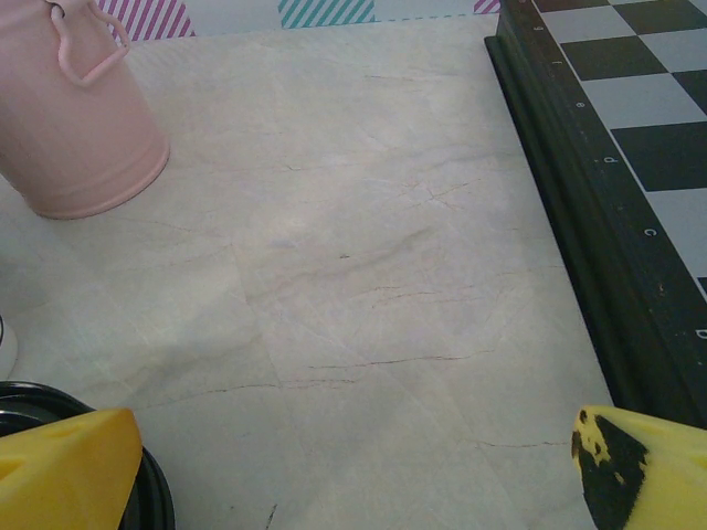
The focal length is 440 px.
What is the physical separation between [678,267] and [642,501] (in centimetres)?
9.6

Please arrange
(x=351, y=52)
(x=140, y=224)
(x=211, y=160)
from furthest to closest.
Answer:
(x=351, y=52) > (x=211, y=160) > (x=140, y=224)

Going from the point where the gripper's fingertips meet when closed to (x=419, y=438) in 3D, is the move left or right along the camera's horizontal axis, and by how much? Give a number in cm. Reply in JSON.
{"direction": "right", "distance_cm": 2.4}

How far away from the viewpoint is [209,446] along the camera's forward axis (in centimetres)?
16.0

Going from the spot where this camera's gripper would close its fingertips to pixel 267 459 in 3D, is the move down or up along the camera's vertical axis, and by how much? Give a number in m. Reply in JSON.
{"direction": "down", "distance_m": 0.034}

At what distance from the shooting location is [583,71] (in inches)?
8.44

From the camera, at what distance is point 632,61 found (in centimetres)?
21.5

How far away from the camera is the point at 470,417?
6.16 inches

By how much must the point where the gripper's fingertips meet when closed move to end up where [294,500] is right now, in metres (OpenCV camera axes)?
(-0.020, 0.044, 0.053)

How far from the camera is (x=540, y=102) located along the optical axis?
0.721 ft

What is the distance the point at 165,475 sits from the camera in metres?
0.15

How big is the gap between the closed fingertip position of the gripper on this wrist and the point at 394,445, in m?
0.07

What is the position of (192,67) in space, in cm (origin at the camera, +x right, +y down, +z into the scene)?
(-12.8, -16.4, 35.6)

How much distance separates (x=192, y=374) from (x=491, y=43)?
0.30m

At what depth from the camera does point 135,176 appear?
0.25 meters

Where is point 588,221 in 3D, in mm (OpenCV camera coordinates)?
(97, -18, 174)

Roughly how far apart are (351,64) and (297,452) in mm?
282

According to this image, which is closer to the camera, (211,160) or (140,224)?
(140,224)

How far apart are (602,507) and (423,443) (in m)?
0.07

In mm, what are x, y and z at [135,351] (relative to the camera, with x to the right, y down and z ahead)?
(-93, 37, 189)

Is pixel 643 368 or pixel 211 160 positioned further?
pixel 211 160

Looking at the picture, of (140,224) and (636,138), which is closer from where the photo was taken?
(636,138)

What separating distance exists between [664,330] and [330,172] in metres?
0.18

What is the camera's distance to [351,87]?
30.8 cm

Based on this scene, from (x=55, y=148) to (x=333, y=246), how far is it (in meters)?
0.15

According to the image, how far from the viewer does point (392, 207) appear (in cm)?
22.9

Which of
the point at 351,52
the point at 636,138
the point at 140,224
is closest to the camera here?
the point at 636,138
